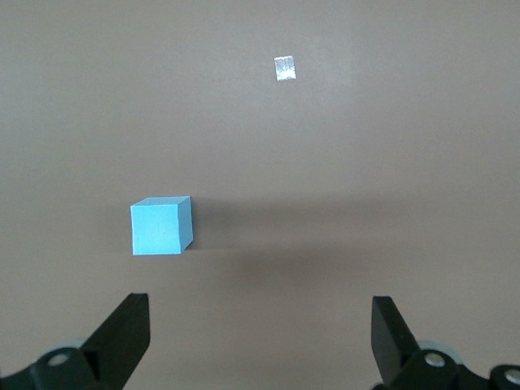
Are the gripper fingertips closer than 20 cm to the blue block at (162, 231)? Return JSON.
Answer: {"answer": false}
